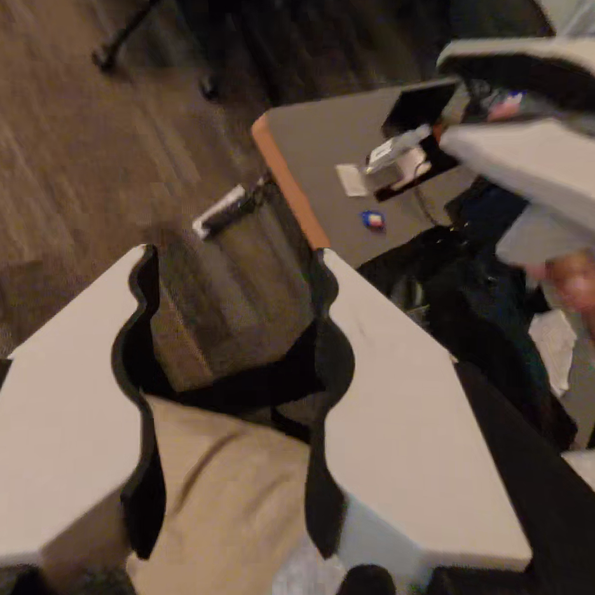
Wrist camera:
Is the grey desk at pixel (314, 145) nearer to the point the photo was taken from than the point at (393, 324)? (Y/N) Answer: N
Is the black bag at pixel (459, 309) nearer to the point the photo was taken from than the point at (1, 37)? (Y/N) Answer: Y
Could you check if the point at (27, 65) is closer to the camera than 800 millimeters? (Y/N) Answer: N
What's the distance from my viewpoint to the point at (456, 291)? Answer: 70 centimeters
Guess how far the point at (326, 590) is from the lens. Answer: 23 centimeters
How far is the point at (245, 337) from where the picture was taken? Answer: 156 centimeters
